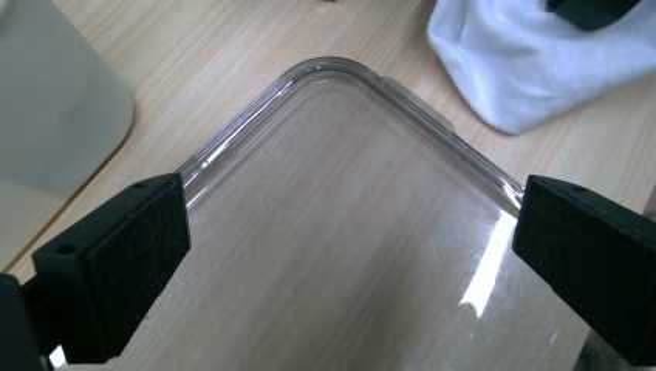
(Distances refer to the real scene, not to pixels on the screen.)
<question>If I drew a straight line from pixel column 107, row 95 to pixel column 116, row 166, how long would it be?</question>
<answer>3.4 centimetres</answer>
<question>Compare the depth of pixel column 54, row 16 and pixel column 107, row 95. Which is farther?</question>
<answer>pixel column 107, row 95</answer>
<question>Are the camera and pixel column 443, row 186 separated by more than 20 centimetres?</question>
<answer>no</answer>
